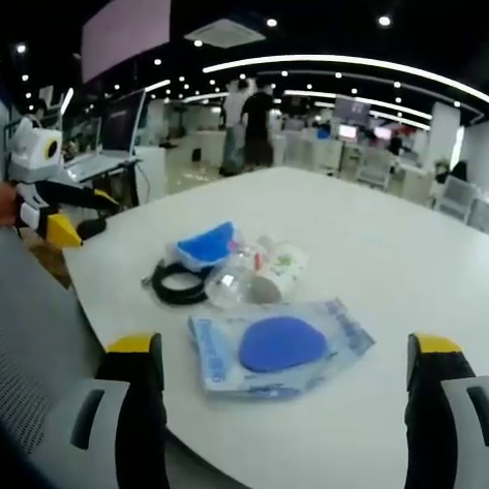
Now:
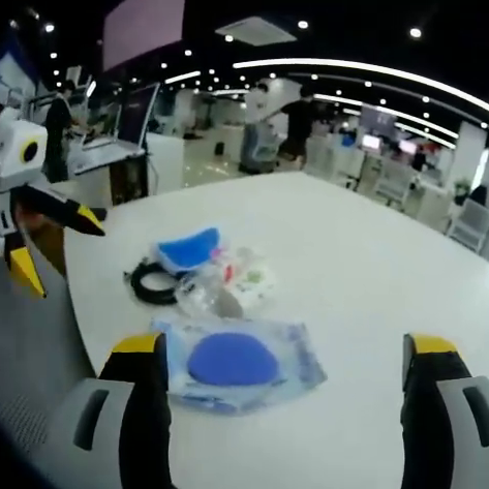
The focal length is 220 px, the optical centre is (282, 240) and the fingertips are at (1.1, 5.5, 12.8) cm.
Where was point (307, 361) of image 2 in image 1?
[352, 330]
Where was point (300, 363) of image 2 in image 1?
[346, 334]
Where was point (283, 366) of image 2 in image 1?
[331, 340]
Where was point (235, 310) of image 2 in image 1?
[273, 295]
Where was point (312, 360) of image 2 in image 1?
[357, 328]
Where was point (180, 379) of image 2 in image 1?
[237, 373]
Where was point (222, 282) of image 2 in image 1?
[253, 270]
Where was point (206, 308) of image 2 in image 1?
[241, 298]
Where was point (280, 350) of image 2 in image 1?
[325, 326]
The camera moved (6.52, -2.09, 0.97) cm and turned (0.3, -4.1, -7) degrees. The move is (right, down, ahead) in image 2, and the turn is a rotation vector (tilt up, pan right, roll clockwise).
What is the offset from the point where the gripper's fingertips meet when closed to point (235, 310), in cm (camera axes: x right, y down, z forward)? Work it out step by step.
Same point in image 1: (273, 295)
Lens distortion: small
Corrected for the turn = (273, 295) rotated by (-0.3, 4.1, 7) degrees = (282, 296)
Disparity in x = 282 − 235 = 47 px
Pixels from centre = 282 − 282 = 0 px
Depth = (focal length × move right − pixels from centre × move ahead) / disparity = (220 × 6.52 − 0 × 0.97) / 47 = (1434.4 − 0) / 47 = 1434.4 / 47 = 30.5 cm
Right of the camera ≈ -6.9 cm
Down from the camera ≈ 10.2 cm
From the fingertips = (right, down, depth) − fingertips = (-6.9, 10.2, 30.5) − (1.1, 5.5, 12.8) = (-8.0, 4.7, 17.7) cm
Between the fingers? no
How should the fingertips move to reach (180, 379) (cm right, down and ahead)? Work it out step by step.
Same point in image 1: (237, 373)
Lens distortion: too large to triangulate
Estimated depth ≈ 19.4 cm
Right of the camera ≈ -11.7 cm
Down from the camera ≈ 15.9 cm
From the fingertips = (right, down, depth) − fingertips = (-11.7, 15.9, 19.4) − (1.1, 5.5, 12.8) = (-12.8, 10.4, 6.6) cm
Between the fingers? no
